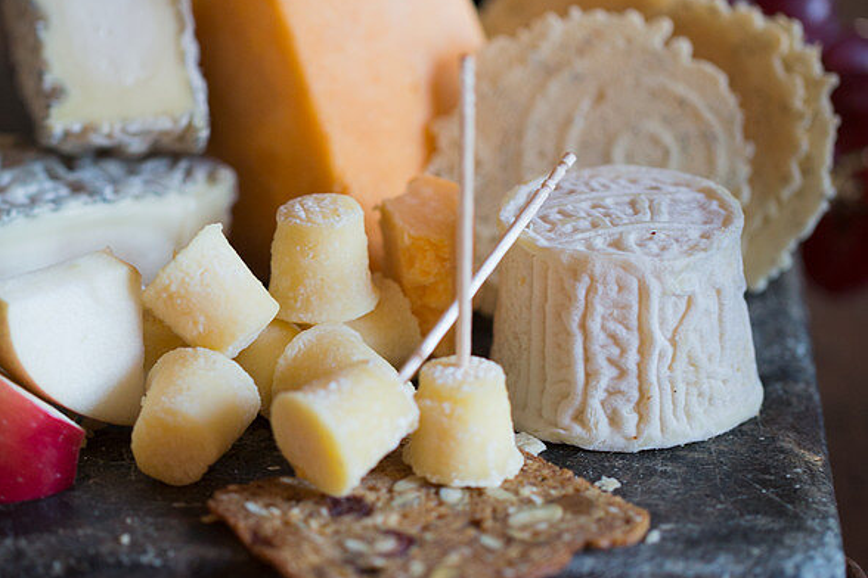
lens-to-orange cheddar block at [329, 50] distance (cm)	56.8
